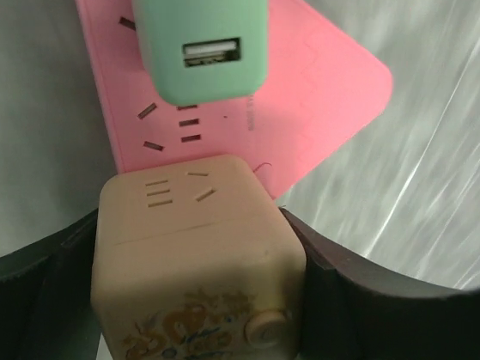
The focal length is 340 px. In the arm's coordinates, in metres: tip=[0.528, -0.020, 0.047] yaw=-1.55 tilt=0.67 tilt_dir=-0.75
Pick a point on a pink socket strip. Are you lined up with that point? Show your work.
Pink socket strip: at (317, 93)
Where the gripper would land if lowered straight down: (173, 185)
Offset right in the image ~ 0.039 m
Offset up in the image ~ 0.053 m
Image right, in the arm's axes = (cos(yaw), sin(yaw)) = (cos(-1.55), sin(-1.55)) = (0.021, -1.000)
Image up, in the arm's axes = (-sin(yaw), cos(yaw)) = (1.000, 0.021)
Move = offset right * image right + offset up * image up = 0.039 * (0.021, -1.000) + 0.053 * (1.000, 0.021) = (0.054, -0.038) m
Target = tip + move = (0.528, -0.020) + (0.054, -0.038) = (0.582, -0.058) m
Distance to move = sqrt(0.054**2 + (-0.038)**2) = 0.066 m
Lined up (within 0.02 m)? 0.066 >= 0.02, so no
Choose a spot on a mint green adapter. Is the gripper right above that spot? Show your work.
Mint green adapter: at (197, 26)
Where the gripper would land if lowered straight down: (173, 185)
Offset right in the image ~ -0.017 m (measured parallel to the ground, though from here the point appears right of the landing spot)
Offset up in the image ~ 0.076 m
Image right, in the arm's axes = (cos(yaw), sin(yaw)) = (cos(-1.55), sin(-1.55)) = (0.021, -1.000)
Image up, in the arm's axes = (-sin(yaw), cos(yaw)) = (1.000, 0.021)
Move = offset right * image right + offset up * image up = -0.017 * (0.021, -1.000) + 0.076 * (1.000, 0.021) = (0.076, 0.019) m
Target = tip + move = (0.528, -0.020) + (0.076, 0.019) = (0.604, -0.001) m
Distance to move = sqrt(0.076**2 + 0.019**2) = 0.078 m
Lined up (within 0.02 m)? 0.078 >= 0.02, so no
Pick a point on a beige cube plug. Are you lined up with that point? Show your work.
Beige cube plug: at (197, 265)
Where the gripper would land if lowered straight down: (173, 185)
Offset right in the image ~ -0.028 m (measured parallel to the ground, though from here the point appears right of the landing spot)
Offset up in the image ~ 0.023 m (measured parallel to the ground, though from here the point appears below the landing spot)
Image right, in the arm's axes = (cos(yaw), sin(yaw)) = (cos(-1.55), sin(-1.55)) = (0.021, -1.000)
Image up, in the arm's axes = (-sin(yaw), cos(yaw)) = (1.000, 0.021)
Move = offset right * image right + offset up * image up = -0.028 * (0.021, -1.000) + 0.023 * (1.000, 0.021) = (0.022, 0.028) m
Target = tip + move = (0.528, -0.020) + (0.022, 0.028) = (0.550, 0.008) m
Distance to move = sqrt(0.022**2 + 0.028**2) = 0.036 m
Lined up (within 0.02 m)? 0.036 >= 0.02, so no
